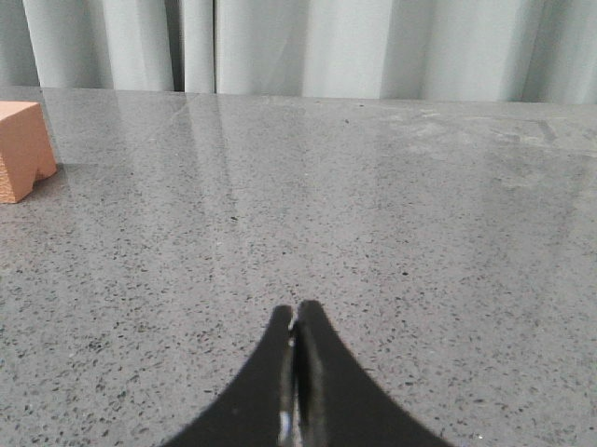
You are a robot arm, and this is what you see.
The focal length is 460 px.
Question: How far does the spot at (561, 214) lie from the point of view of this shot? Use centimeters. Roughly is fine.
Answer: 34cm from the camera.

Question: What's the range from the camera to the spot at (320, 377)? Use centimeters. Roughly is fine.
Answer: Around 8cm.

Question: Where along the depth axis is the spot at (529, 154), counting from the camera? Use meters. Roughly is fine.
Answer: The camera is 0.45m from the spot at (529, 154).

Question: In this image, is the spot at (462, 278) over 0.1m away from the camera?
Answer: yes

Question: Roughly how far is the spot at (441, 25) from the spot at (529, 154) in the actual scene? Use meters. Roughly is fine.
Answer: I'd say 0.24m.

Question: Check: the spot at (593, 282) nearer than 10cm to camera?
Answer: no

